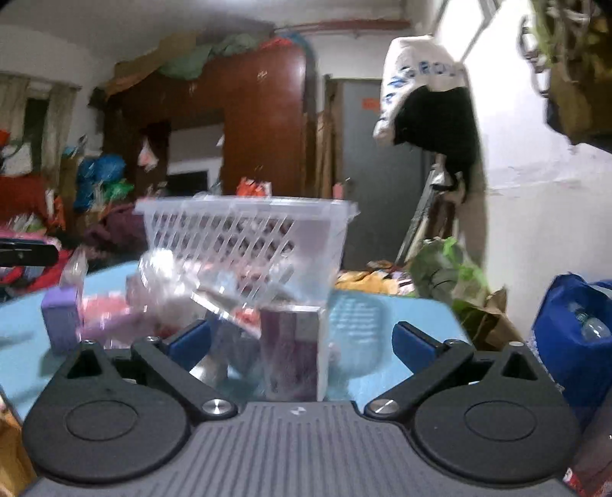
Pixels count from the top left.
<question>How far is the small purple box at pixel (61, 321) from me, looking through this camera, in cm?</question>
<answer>17.6 cm</answer>
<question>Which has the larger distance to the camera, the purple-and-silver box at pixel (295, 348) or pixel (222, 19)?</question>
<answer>pixel (222, 19)</answer>
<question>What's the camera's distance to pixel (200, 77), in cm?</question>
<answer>238.2 cm</answer>
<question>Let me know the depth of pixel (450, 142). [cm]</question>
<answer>105.2 cm</answer>
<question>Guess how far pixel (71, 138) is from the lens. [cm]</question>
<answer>258.8 cm</answer>
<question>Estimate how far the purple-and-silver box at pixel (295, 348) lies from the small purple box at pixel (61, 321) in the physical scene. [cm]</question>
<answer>20.5 cm</answer>
